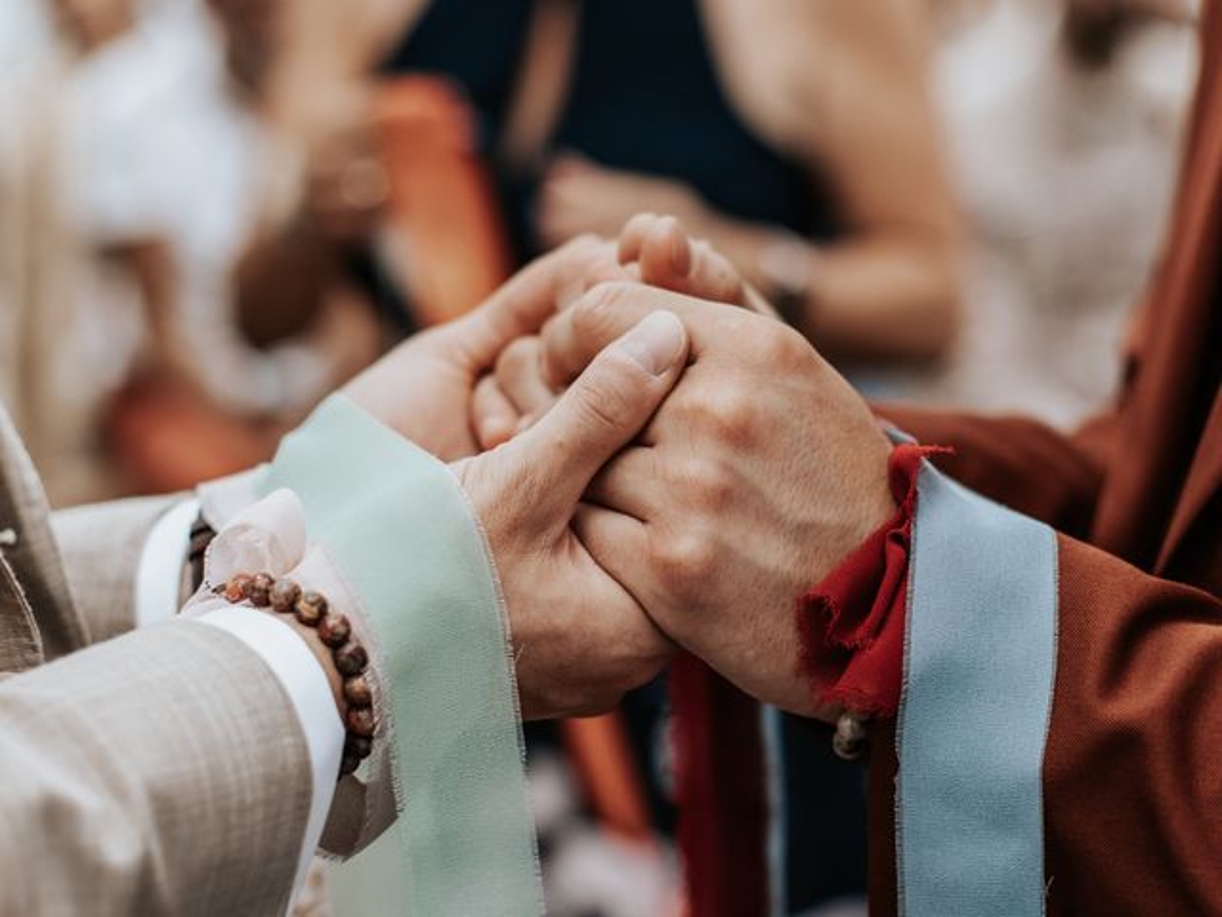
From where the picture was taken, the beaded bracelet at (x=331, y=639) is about 0.569 m away.
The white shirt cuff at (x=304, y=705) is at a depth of 0.551 m.
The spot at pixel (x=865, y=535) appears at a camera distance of 0.626 m.
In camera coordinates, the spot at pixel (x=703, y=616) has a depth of 0.620 m.
